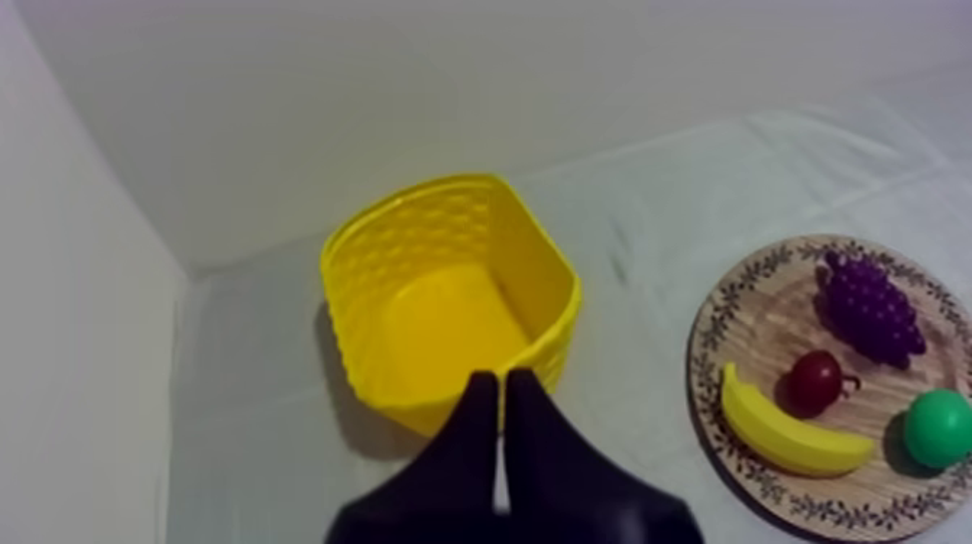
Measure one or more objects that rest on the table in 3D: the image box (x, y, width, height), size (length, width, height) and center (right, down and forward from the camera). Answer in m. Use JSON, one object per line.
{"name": "yellow plastic basket", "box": [321, 175, 260, 260], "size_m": [0.236, 0.195, 0.114], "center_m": [-0.030, 0.033, 0.499]}

